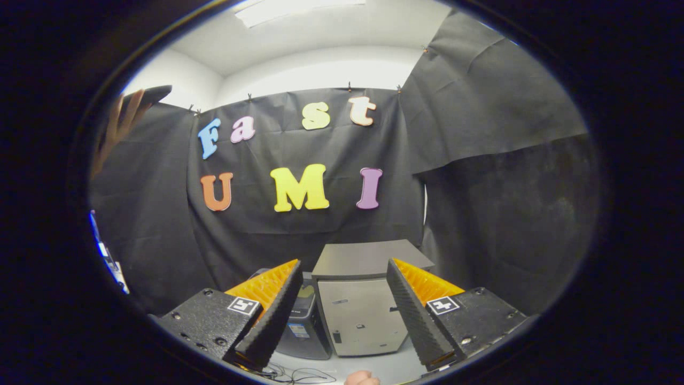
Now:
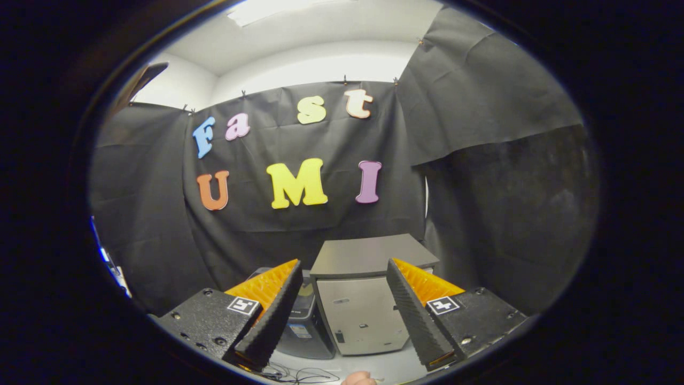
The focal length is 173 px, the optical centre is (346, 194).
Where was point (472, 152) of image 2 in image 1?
[470, 162]
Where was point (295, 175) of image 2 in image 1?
[298, 180]
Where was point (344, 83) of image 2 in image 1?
[349, 89]
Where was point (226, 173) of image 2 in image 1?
[230, 175]
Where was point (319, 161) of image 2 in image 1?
[322, 167]
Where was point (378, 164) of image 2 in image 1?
[379, 172]
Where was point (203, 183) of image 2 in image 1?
[207, 184]
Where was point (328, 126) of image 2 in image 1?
[331, 133]
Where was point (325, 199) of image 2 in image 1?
[326, 203]
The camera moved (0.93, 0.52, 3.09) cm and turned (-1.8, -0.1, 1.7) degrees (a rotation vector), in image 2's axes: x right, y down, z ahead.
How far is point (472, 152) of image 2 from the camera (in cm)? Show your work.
Same point in image 1: (470, 162)
Lens distortion: too large to triangulate
Depth by eye ≈ 54.1 cm
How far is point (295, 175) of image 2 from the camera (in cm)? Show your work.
Same point in image 1: (298, 180)
Lens distortion: small
Corrected for the turn = (298, 180) rotated by (1.8, 0.1, -1.7) degrees = (298, 176)
Shift in x = 298 - 295 = 3 px, too small to triangulate
Depth by eye ≈ 102.1 cm
